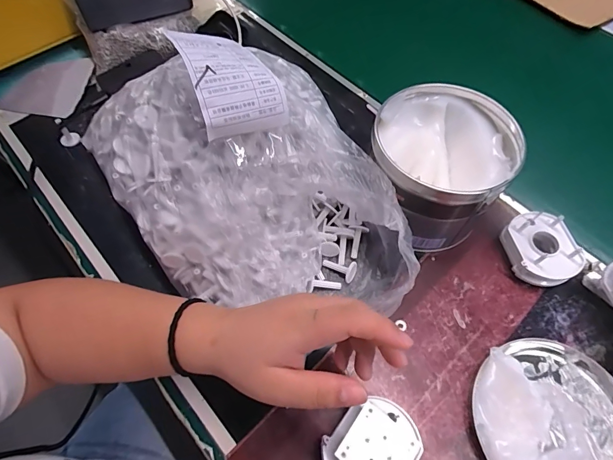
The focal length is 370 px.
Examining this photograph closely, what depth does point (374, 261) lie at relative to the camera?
1.199 ft

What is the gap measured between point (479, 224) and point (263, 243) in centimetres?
23.1

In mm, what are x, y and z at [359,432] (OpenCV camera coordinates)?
(37, 141, 259)

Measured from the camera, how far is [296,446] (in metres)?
0.292

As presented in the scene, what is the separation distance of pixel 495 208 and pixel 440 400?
0.693 feet

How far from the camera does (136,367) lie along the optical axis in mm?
290

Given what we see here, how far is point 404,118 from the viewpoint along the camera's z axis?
36.4 centimetres

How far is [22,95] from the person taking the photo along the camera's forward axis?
1.566 feet

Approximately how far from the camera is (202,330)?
0.256 m

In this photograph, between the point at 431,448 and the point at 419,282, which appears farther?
the point at 419,282

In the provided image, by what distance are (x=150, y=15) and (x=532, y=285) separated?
52.6 centimetres

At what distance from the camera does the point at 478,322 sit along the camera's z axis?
34.3 cm

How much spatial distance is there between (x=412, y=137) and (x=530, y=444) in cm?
27.1

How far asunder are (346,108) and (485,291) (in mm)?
274

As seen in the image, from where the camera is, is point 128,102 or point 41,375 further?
point 128,102

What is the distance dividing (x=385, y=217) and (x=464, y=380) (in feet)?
0.507

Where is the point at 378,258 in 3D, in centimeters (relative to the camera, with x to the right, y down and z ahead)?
(7.0, 2.8, 36.1)

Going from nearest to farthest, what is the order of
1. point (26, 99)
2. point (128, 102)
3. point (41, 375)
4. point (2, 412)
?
1. point (2, 412)
2. point (41, 375)
3. point (128, 102)
4. point (26, 99)

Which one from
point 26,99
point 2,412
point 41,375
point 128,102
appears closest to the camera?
point 2,412

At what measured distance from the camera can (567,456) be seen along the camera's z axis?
0.285 m

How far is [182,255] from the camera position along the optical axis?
12.91 inches

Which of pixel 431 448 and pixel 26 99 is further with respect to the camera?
pixel 26 99

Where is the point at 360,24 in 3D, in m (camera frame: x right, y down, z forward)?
(0.118, -0.445, 0.807)
